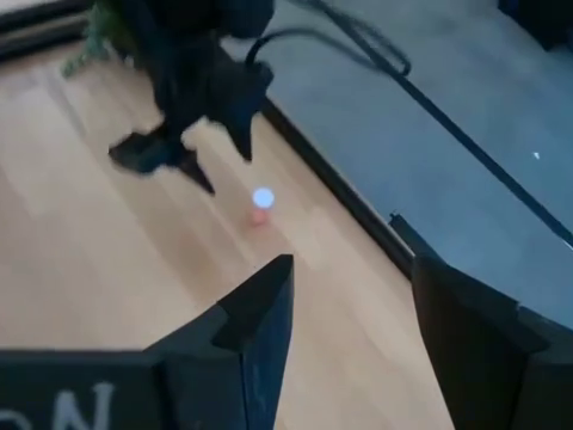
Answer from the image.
Compute the norm of the vector from pixel x=548, y=86 to pixel x=62, y=318. [millimeters] Format: JSON -> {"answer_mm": 2596}
At what distance from the camera does pixel x=458, y=327 appear? [millimeters] Format: JSON -> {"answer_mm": 77}
Pixel x=530, y=140 is how far from the camera? [millimeters] Format: JSON -> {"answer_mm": 1920}
Let me know whether pixel x=473, y=386 is farther from the camera than 50 mm. Format: JSON -> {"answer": true}
